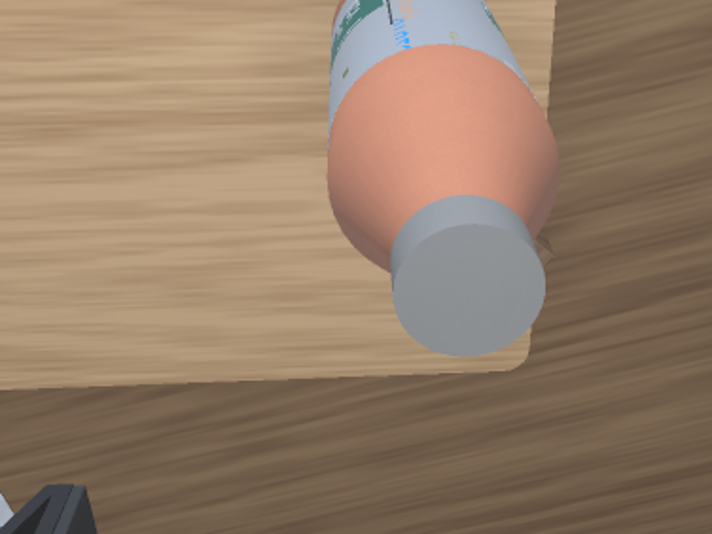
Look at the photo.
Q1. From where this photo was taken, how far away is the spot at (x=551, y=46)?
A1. 34.5 centimetres.

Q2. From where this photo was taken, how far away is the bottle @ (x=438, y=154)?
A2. 20.5 centimetres.

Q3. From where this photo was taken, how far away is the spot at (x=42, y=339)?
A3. 40.1 centimetres.

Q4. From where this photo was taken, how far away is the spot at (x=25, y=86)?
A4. 35.1 centimetres.

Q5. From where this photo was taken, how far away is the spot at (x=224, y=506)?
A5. 44.9 centimetres.

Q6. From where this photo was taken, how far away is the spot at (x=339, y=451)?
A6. 43.5 centimetres.

